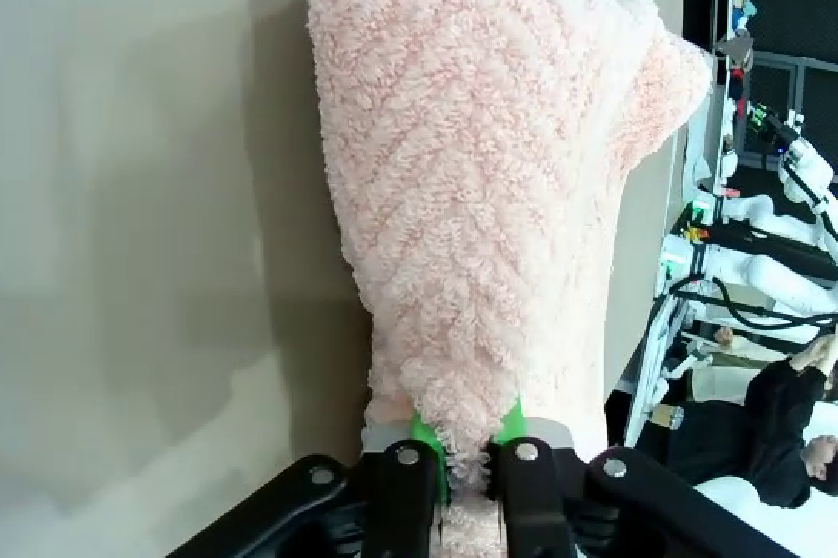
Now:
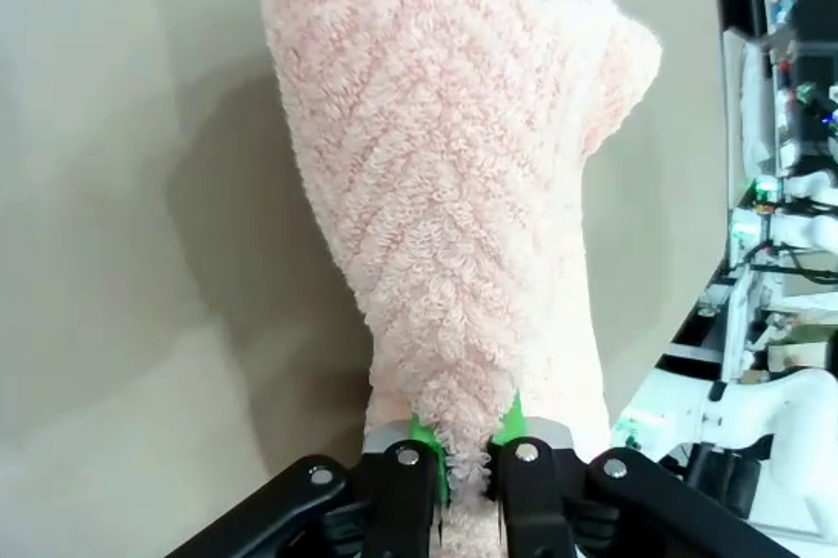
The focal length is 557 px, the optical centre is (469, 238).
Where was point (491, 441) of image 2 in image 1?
moved
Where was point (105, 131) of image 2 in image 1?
out of view
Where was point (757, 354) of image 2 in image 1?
[672, 383]
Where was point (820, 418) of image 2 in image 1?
hidden
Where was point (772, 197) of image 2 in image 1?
[708, 218]
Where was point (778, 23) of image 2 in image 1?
[738, 29]
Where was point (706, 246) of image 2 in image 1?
[623, 344]
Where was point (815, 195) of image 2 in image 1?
[755, 220]
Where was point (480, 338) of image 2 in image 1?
moved
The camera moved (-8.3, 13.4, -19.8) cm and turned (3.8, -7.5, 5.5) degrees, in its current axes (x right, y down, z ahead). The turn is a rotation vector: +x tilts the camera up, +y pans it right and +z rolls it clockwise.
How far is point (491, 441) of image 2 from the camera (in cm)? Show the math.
In image 1: it moved, so can't triangulate
Depth by eye ≈ 12.1 cm
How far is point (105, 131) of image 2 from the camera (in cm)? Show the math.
In image 1: out of view, so can't triangulate
Depth by eye ≈ 13.4 cm
